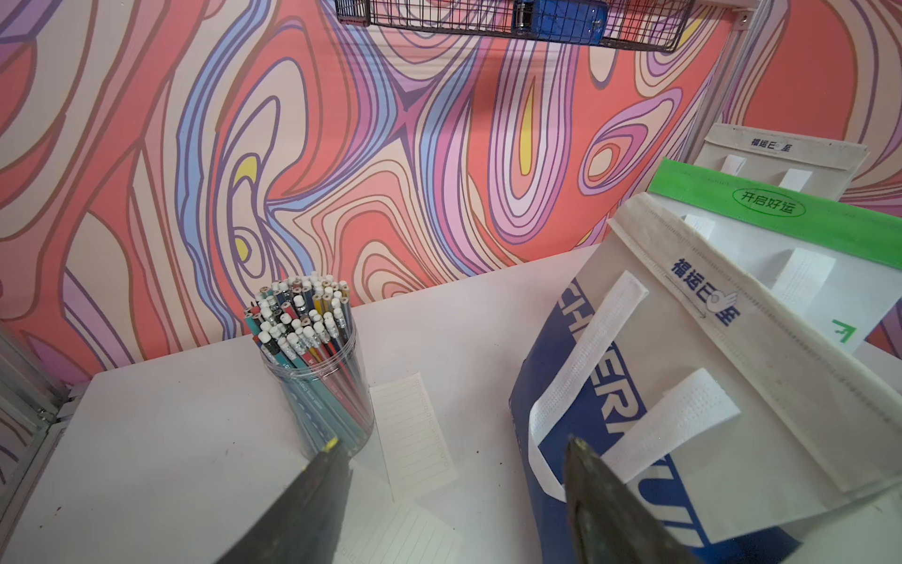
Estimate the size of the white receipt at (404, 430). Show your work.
True span ≈ 13.4 cm
Edges: (387, 384), (428, 491)
Apparent span = √((428 - 387)² + (491 - 384)²) = 115 px
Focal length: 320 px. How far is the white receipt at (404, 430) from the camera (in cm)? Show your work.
Distance from the camera = focal length · true span / apparent span = 320 · 13.4 / 115 = 37.3 cm
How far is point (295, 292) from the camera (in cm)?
26.2
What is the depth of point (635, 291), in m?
0.224
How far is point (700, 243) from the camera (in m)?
0.197
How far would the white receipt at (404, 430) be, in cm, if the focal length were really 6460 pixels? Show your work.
Distance from the camera = focal length · true span / apparent span = 6460 · 13.4 / 115 = 752.7 cm
